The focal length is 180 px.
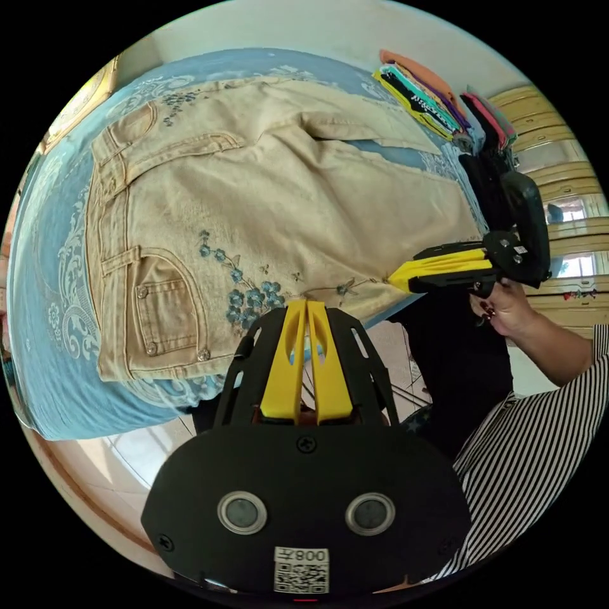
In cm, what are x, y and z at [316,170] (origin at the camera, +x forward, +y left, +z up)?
(25.5, -1.4, 24.1)

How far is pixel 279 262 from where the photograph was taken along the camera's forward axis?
0.776 ft

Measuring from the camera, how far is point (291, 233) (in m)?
0.244

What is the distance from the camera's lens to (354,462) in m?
0.042

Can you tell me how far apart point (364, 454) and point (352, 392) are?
27mm

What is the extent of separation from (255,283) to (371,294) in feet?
0.575

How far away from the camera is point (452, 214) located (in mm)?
399

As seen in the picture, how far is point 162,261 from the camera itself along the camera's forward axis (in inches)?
7.36

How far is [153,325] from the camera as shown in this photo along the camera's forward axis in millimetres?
179

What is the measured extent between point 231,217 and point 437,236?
0.435 m

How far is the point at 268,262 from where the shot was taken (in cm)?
23.1

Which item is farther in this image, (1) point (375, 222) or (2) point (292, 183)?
(1) point (375, 222)

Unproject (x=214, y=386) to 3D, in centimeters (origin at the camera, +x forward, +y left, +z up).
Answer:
(19.7, 11.9, -9.6)

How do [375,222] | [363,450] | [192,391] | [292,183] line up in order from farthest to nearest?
[375,222] → [292,183] → [192,391] → [363,450]

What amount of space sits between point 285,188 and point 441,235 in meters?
0.382

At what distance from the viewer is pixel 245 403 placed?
0.064m

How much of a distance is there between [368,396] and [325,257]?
0.722ft

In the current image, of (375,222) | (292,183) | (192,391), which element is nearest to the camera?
(192,391)

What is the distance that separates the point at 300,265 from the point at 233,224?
0.367 ft

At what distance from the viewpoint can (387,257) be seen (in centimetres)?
28.6

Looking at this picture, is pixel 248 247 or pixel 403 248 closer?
pixel 248 247

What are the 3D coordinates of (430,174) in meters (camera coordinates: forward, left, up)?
(0.390, -0.393, 0.437)

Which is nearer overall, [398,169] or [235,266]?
[235,266]
